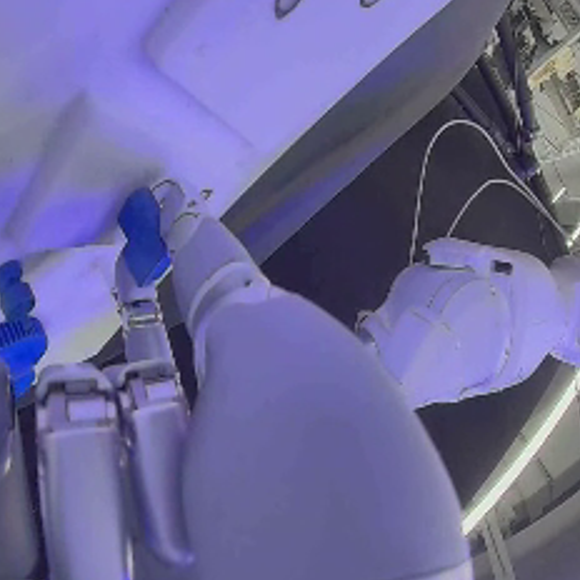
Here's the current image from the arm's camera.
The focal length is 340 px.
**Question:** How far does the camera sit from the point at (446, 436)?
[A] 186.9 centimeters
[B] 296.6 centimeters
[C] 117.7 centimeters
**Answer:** C

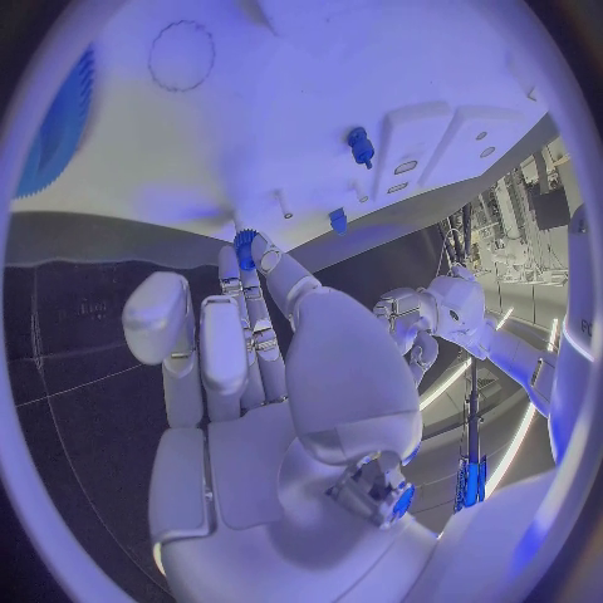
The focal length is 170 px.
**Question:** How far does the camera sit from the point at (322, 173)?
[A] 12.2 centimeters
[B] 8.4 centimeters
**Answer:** A

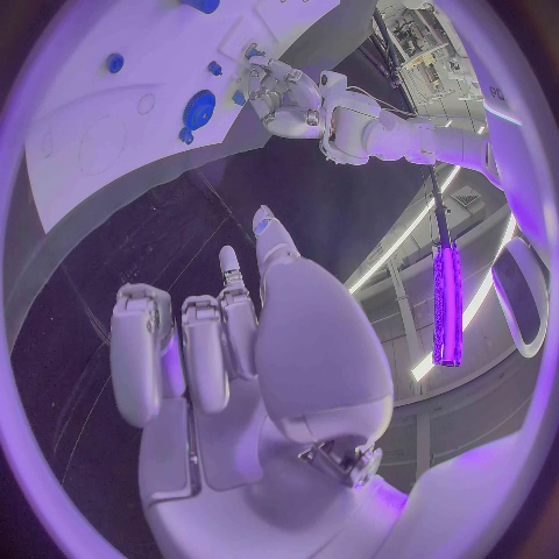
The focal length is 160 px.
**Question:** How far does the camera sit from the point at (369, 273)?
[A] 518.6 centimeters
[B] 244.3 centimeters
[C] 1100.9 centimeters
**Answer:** B

